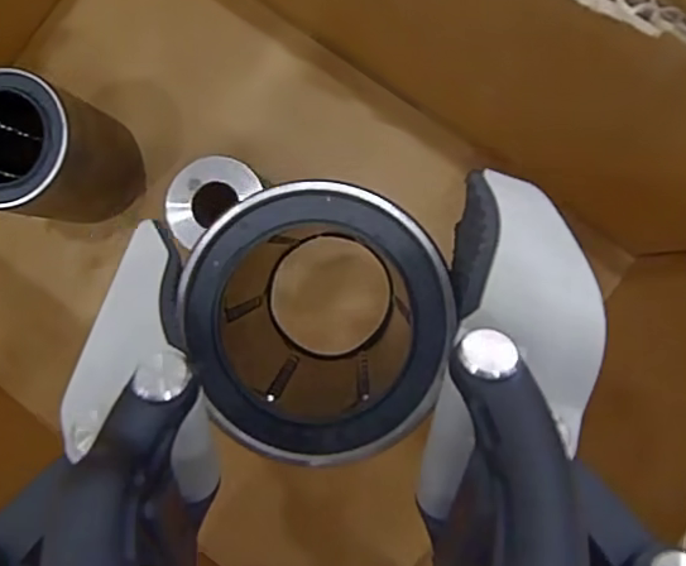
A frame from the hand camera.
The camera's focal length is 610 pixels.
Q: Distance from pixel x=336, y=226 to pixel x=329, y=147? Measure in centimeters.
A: around 17.1 centimeters
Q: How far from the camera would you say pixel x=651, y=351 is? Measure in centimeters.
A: around 19.4 centimeters
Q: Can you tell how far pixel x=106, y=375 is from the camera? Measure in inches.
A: around 3.7 inches
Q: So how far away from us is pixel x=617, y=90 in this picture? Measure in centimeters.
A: around 14.2 centimeters
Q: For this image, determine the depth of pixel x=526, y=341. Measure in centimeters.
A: around 8.6 centimeters
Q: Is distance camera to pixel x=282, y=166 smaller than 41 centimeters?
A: yep
